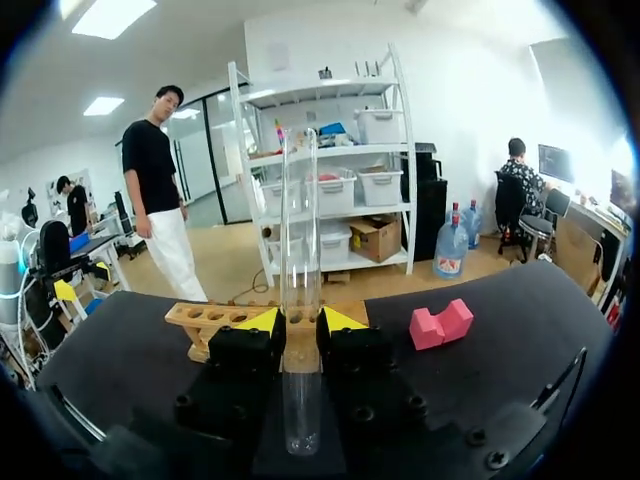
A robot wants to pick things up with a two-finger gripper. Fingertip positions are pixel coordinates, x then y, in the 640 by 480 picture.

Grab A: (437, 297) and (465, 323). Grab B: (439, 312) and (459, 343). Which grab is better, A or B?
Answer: B

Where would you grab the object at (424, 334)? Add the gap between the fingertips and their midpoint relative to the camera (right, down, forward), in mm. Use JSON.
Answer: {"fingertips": [[436, 312], [454, 344]], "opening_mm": 66, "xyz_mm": [188, 130, 223]}

